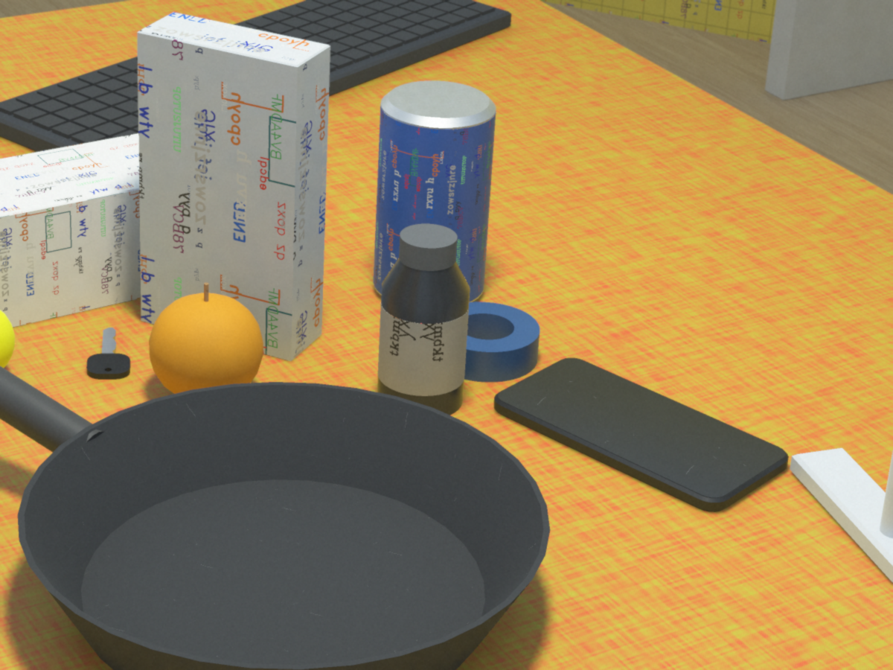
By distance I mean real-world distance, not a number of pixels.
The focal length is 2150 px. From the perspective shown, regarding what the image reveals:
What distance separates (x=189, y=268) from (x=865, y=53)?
2789 millimetres

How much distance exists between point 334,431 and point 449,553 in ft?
0.313

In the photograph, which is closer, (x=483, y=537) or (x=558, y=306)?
(x=483, y=537)

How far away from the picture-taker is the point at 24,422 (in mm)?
1041

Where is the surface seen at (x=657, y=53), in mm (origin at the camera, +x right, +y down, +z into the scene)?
(385, -513, 3930)

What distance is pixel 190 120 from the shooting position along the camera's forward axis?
1.157 m

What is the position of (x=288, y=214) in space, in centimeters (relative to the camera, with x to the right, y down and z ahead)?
(-8.5, -6.5, 115.5)

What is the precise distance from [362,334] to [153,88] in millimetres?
186

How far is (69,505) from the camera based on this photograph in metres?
1.006

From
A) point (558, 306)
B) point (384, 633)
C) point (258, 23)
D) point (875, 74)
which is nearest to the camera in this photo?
point (384, 633)

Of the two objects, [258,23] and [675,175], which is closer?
[675,175]

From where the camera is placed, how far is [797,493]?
110.0 centimetres

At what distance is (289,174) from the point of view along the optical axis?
1144 mm

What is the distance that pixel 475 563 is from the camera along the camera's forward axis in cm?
102.0

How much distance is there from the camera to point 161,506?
1.050 metres

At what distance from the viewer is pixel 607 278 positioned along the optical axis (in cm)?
131.2

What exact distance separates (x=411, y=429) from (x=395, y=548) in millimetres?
68
